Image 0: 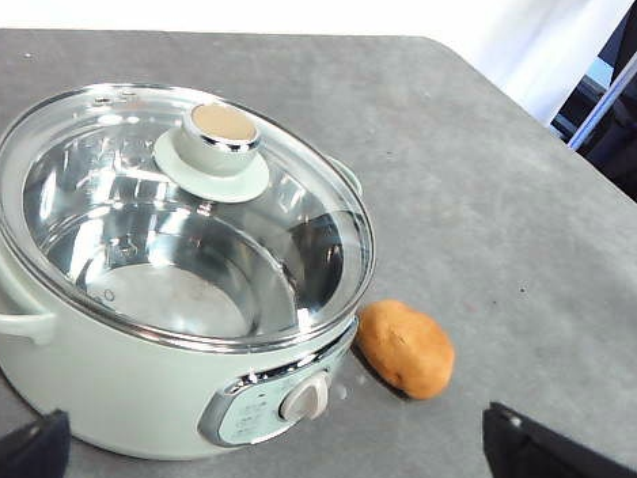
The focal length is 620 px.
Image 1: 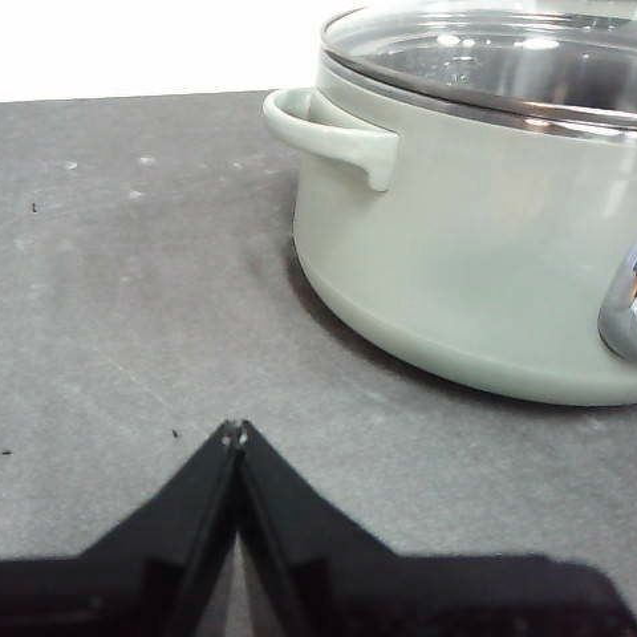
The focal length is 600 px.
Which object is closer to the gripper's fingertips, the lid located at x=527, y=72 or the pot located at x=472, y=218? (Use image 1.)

pot

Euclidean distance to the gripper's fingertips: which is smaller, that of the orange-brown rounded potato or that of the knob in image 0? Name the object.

knob

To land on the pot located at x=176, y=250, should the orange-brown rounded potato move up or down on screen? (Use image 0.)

up

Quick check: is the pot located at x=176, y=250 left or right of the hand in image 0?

left

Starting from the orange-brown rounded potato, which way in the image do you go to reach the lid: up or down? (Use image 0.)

up

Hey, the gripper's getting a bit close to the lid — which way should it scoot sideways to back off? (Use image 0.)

right

